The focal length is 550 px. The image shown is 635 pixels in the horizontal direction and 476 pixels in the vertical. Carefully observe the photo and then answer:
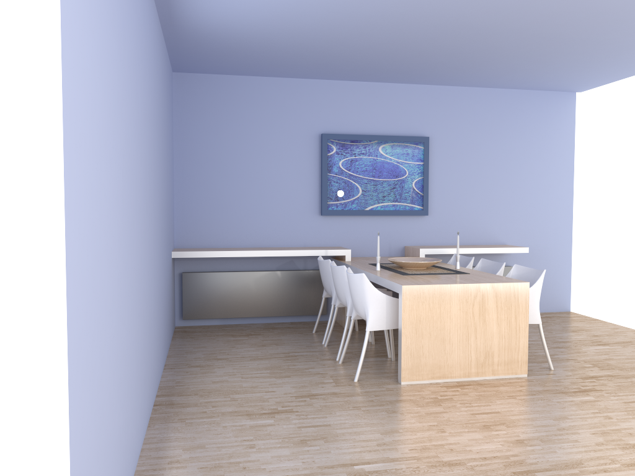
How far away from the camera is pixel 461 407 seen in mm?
3499

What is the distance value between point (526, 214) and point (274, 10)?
4.14 m

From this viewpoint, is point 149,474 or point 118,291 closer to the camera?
point 118,291

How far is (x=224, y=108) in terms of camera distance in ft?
19.4

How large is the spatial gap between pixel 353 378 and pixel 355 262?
5.68 feet

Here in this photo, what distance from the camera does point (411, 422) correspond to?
3254 mm

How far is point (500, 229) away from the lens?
660cm

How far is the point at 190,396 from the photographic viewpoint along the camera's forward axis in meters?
3.70

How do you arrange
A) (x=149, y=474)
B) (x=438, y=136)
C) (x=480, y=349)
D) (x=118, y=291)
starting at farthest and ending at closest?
(x=438, y=136), (x=480, y=349), (x=149, y=474), (x=118, y=291)

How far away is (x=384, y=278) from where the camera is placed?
4320 mm

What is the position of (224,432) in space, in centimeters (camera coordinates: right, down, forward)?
(-52, 110, 309)

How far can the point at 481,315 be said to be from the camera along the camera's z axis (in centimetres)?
405

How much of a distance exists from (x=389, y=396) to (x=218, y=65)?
11.9ft

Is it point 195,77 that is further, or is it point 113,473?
point 195,77

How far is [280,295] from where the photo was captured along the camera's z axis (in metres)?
6.04

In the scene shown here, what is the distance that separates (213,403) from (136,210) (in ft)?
4.84

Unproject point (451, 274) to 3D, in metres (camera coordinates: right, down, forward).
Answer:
(1.11, 0.31, 4.57)

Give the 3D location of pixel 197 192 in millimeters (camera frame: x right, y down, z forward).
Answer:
(-1284, -488, 5885)

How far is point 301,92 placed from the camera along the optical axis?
19.9 ft

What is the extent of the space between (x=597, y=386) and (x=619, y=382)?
24 centimetres

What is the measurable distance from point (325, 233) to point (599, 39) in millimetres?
3203

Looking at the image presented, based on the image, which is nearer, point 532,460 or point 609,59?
point 532,460

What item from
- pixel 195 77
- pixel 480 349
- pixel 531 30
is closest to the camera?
pixel 480 349
